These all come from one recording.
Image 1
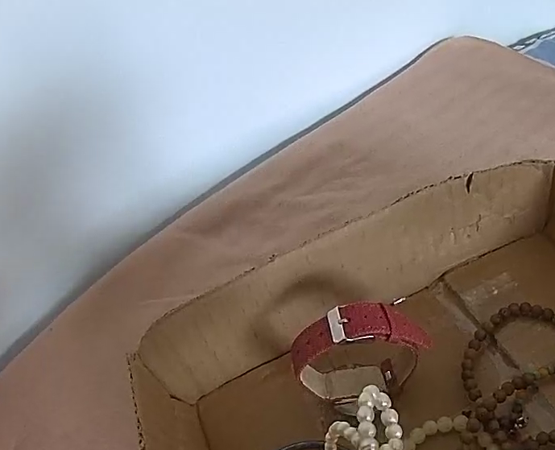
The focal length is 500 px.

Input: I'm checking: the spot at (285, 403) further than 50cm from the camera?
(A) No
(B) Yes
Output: A
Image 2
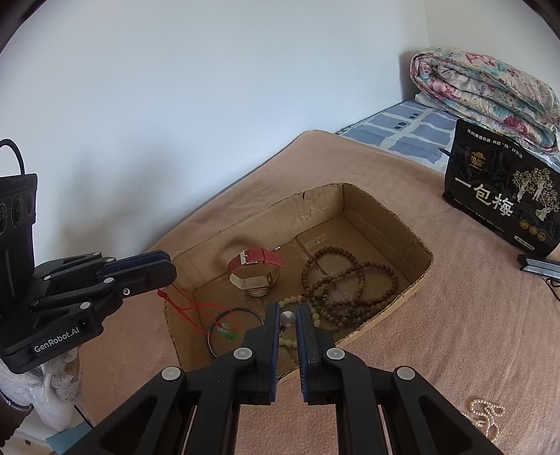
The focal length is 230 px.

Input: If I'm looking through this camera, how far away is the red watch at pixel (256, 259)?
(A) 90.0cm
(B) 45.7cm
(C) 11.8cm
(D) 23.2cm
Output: D
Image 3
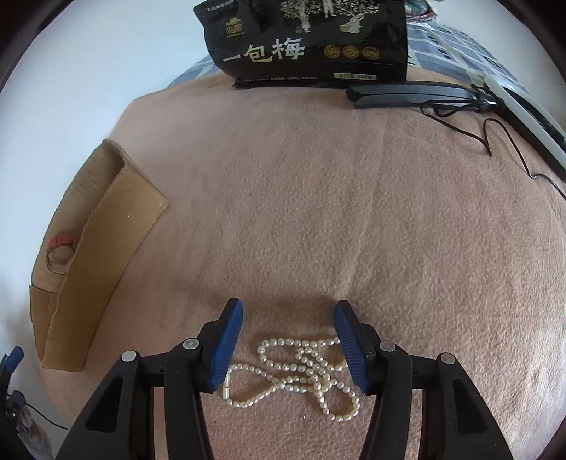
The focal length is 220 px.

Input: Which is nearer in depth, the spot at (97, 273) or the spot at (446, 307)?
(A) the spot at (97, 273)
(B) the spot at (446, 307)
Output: B
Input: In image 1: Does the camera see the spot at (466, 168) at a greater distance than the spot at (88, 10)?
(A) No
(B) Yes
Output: B
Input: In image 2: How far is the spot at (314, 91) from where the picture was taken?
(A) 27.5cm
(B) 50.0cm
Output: B
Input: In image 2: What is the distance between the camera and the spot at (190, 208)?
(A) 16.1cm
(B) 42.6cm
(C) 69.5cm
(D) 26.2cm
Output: B
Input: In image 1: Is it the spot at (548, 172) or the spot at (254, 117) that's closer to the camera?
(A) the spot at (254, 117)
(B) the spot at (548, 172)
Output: B
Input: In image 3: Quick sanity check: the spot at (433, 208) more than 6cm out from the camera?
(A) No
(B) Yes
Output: B
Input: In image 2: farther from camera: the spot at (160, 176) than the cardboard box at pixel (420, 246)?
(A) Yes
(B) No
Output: A
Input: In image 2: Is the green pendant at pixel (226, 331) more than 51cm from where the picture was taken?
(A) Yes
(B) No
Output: B
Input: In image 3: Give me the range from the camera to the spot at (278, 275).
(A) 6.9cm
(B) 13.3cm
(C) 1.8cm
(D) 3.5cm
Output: B
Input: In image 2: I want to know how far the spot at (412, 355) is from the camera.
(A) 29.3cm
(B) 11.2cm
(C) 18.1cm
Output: C
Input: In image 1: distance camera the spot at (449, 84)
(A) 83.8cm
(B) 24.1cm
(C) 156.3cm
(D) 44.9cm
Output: D
